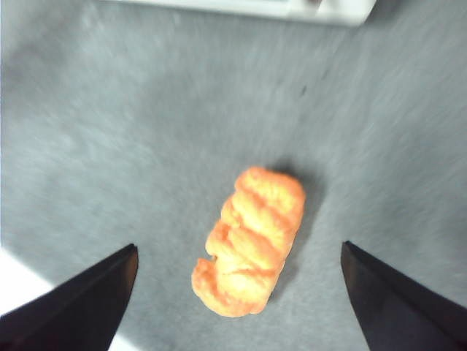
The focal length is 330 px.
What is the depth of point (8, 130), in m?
0.406
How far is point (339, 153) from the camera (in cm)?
26.0
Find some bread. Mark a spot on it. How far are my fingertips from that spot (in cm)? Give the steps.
Where the fingertips would meet: at (241, 253), depth ≈ 12.3 cm
Bread: at (249, 244), depth ≈ 22.8 cm
Ahead = object depth - fingertip depth = 22.8 - 12.3 = 10.5 cm
Right of the fingertips ≈ 0.6 cm
Down from the fingertips ≈ 1.9 cm
Total distance = sqrt(ahead^2 + right^2 + down^2) = sqrt(10.5^2 + 0.6^2 + 1.9^2) = 10.7 cm
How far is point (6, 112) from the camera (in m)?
0.416
